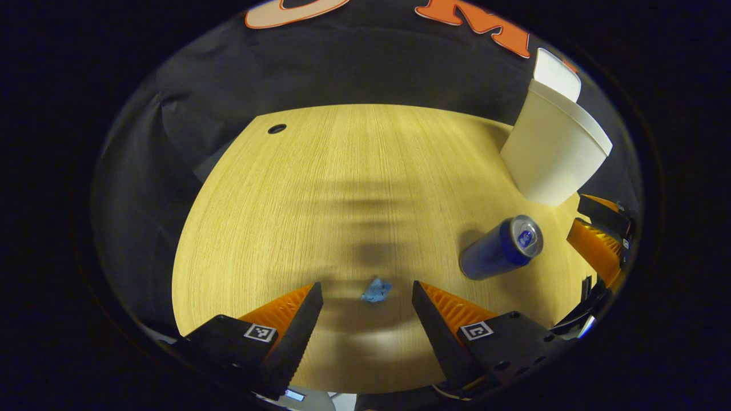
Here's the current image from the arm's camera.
dist the spot at pixel (382,132) to the tabletop at (354,188): 15.9 centimetres
dist the spot at pixel (211,212) to the spot at pixel (298,221): 15.4 centimetres
dist the spot at pixel (383,251) to the spot at pixel (346,258): 3.9 centimetres
dist the spot at pixel (453,301) to the spot at pixel (455,111): 51.8 centimetres
the spot at pixel (382,132) distance from viewpoint: 30.8 centimetres
